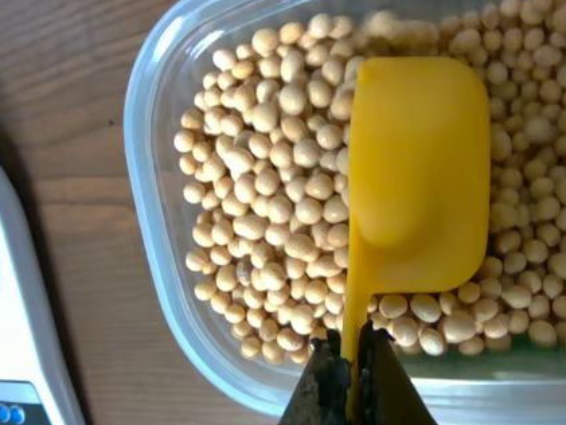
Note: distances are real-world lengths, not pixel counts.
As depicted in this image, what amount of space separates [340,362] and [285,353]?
0.053 meters

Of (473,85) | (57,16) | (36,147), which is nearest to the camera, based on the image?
(473,85)

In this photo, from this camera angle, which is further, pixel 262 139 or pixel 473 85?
pixel 262 139

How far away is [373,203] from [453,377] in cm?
5.2

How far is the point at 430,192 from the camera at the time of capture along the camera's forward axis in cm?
9.6

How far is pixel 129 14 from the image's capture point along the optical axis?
215mm

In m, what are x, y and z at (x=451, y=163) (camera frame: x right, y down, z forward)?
(0.038, -0.011, 0.095)

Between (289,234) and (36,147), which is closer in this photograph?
(289,234)

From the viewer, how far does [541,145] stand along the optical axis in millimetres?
105

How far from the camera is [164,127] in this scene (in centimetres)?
13.2

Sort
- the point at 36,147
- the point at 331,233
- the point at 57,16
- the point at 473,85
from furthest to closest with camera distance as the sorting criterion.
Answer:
the point at 36,147
the point at 57,16
the point at 331,233
the point at 473,85

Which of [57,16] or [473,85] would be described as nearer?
[473,85]

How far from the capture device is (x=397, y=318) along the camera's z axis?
0.112 m

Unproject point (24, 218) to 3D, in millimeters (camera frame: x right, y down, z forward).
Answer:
(-145, 4, 266)

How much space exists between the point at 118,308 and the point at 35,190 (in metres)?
0.084

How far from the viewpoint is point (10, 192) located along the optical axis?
0.859 ft

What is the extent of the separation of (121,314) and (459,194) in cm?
21.1

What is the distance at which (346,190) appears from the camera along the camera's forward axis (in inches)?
4.69

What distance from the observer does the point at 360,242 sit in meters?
0.097

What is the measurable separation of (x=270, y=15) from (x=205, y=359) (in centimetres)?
10.0

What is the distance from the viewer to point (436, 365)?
11.0 cm

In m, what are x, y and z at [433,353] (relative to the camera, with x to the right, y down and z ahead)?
(0.039, 0.037, 0.109)
